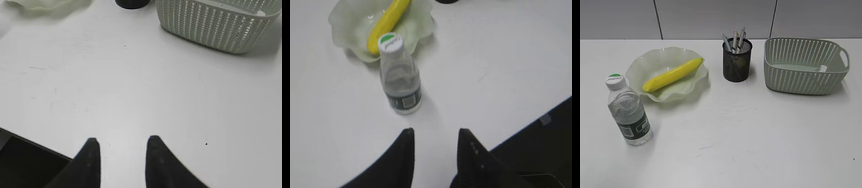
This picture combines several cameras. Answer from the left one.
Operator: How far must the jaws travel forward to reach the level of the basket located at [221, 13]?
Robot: about 295 mm
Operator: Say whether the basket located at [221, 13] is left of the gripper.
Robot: nope
